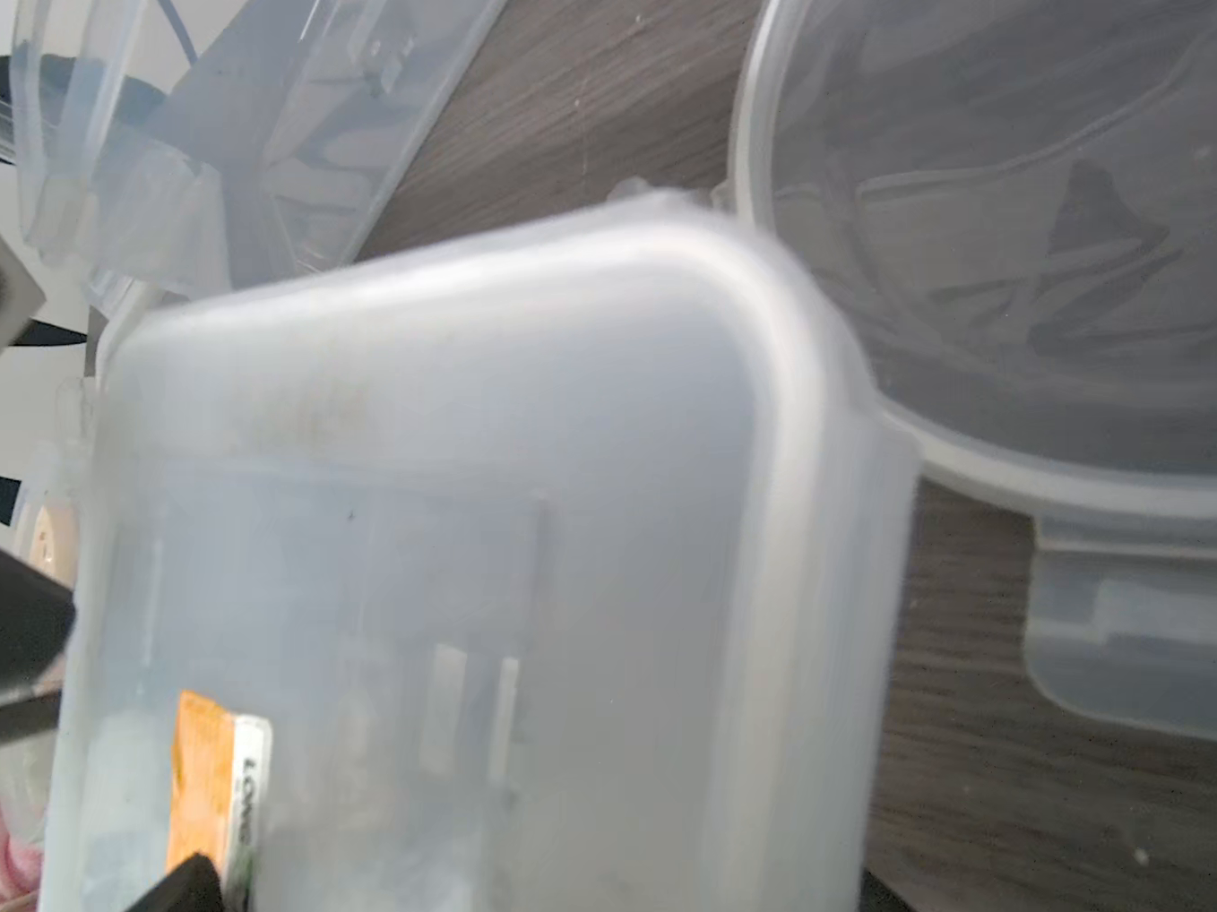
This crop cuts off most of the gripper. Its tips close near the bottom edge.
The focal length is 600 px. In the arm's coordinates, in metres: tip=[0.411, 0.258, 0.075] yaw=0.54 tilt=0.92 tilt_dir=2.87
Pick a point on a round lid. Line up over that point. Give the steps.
Round lid: at (1102, 279)
Where the gripper would land: (721, 812)
Error right in the picture ≈ 0.073 m
Error up in the picture ≈ 0.091 m
Picture right, in the arm's axes = (cos(yaw), sin(yaw)) = (cos(0.54), sin(0.54)) = (0.858, 0.514)
Picture up, in the arm's axes = (-sin(yaw), cos(yaw)) = (-0.514, 0.858)
Move = error right · picture right + error up · picture up = 0.073 · (0.858, 0.514) + 0.091 · (-0.514, 0.858) = (0.016, 0.116) m
Target = tip + move = (0.411, 0.258) + (0.016, 0.116) = (0.427, 0.374) m
Distance to move = √(0.016² + 0.116²) = 0.117 m
Lined up before moving (within 0.02 m)? 0.117 ≥ 0.02, so no
